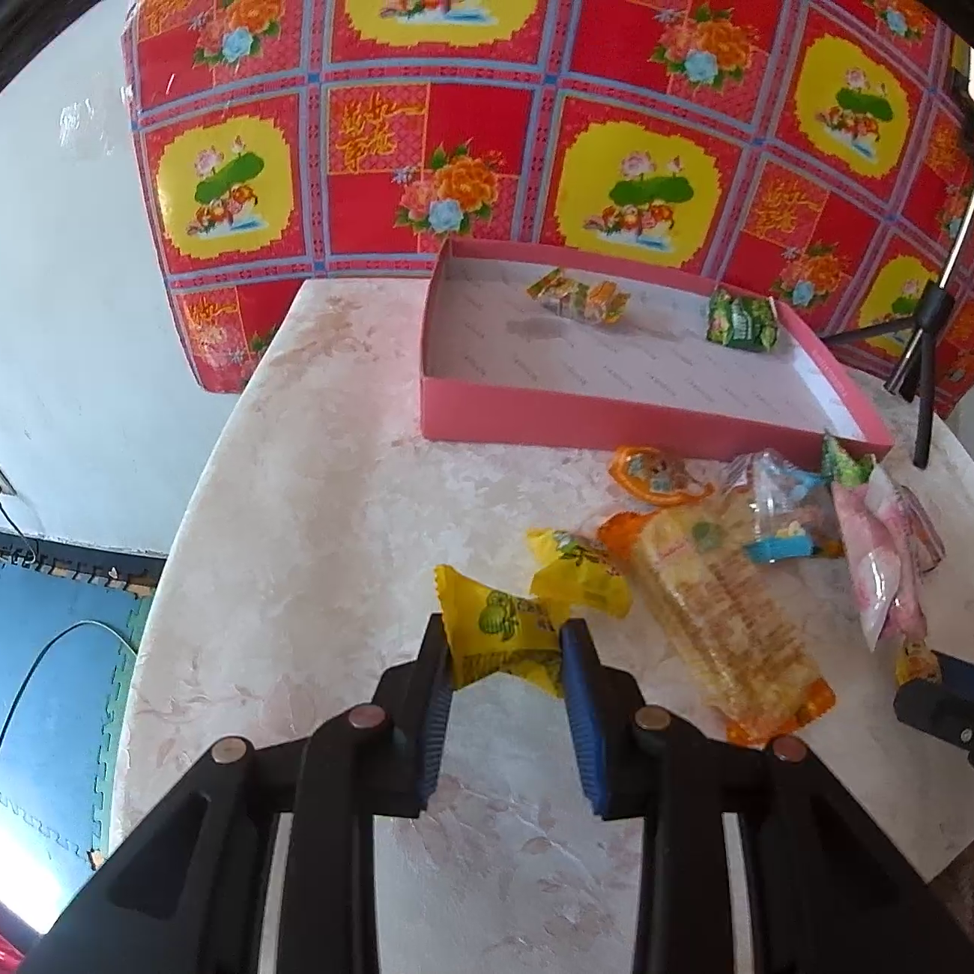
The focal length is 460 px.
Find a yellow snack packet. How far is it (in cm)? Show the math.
Location: (494, 630)
Edges: (444, 626), (558, 635)
Span in pixels = √((558 − 444)² + (635 − 626)²) = 114 px
Actual span ≈ 2.9 cm
Distance from the camera = focal length × actual span / span in pixels = 460 × 2.9 / 114 = 11.7 cm
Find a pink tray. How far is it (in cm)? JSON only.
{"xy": [507, 370], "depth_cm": 23.1}
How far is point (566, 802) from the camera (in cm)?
11.6
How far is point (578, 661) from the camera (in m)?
0.099
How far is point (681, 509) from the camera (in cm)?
16.1
